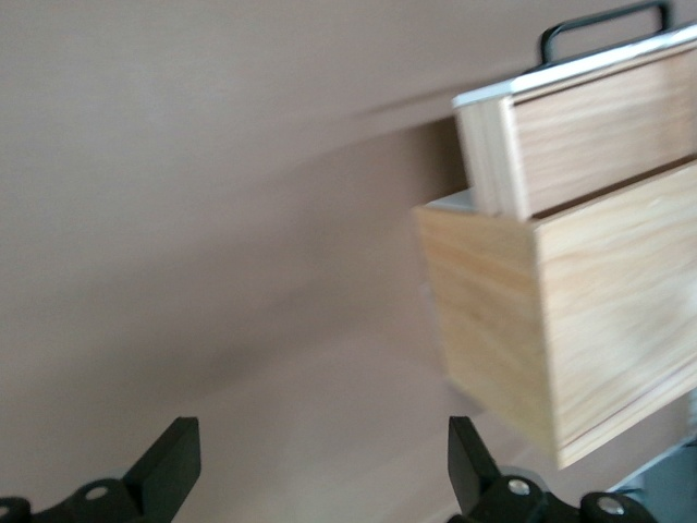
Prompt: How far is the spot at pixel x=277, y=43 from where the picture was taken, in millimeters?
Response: Somewhere near 429 millimeters.

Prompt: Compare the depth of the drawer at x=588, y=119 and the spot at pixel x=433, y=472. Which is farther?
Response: The spot at pixel x=433, y=472 lies farther out.

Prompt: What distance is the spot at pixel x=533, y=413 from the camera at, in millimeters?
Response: Looks like 439 millimeters.

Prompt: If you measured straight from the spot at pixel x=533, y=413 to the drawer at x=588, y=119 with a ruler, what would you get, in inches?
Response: About 11.9 inches, straight-line.

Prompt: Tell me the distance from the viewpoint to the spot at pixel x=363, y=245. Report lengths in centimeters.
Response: About 51.4 centimeters from the camera.

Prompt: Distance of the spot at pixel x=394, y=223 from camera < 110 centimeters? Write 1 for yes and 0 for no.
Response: 1

